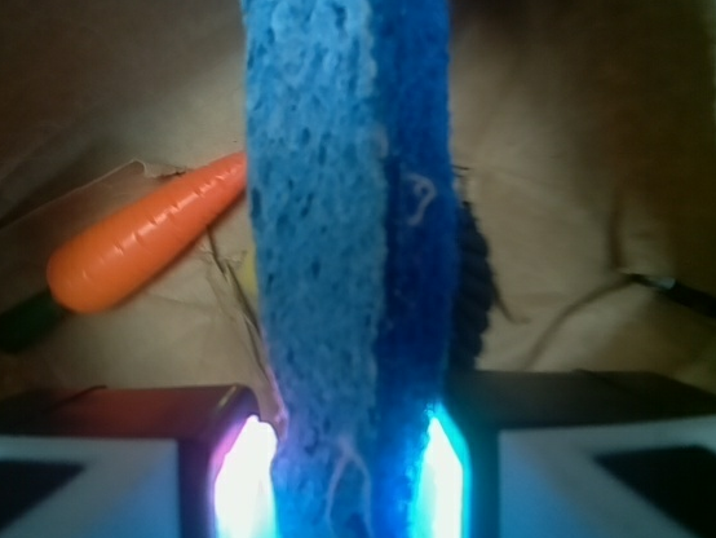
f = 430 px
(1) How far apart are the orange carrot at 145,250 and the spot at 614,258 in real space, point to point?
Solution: 19.0 centimetres
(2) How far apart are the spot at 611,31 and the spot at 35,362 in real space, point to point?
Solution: 26.2 centimetres
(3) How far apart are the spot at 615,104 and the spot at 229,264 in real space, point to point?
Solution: 16.6 centimetres
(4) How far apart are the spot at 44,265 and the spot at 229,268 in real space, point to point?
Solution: 7.5 centimetres
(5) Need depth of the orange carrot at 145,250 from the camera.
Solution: 14.7 centimetres
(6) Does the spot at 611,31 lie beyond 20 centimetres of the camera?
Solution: no
